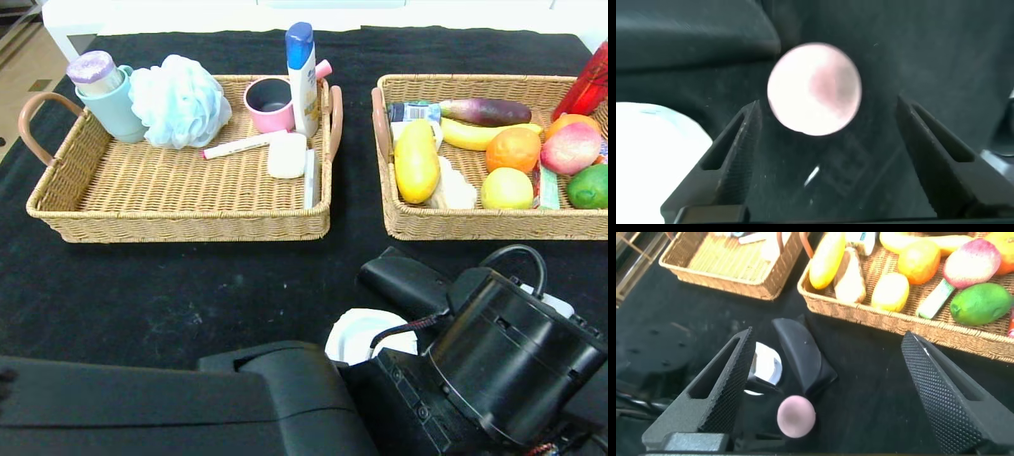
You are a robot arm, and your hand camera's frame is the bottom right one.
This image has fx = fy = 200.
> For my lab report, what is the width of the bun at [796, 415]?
~6.6 centimeters
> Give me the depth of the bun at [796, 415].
~33.8 centimeters
